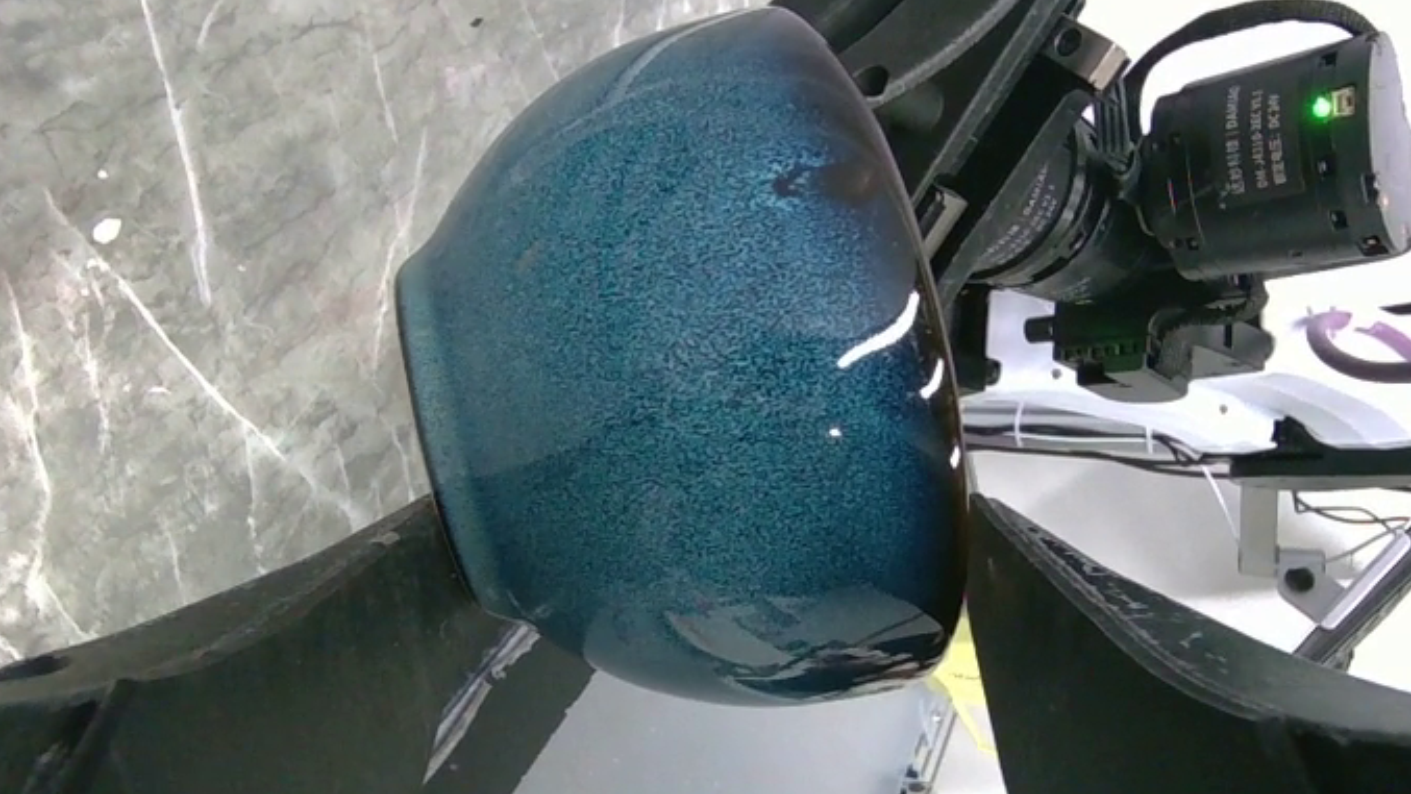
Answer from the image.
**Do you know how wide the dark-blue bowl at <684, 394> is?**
I'd say 7.2 cm.

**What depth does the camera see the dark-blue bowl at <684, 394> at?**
Roughly 11.0 cm from the viewpoint.

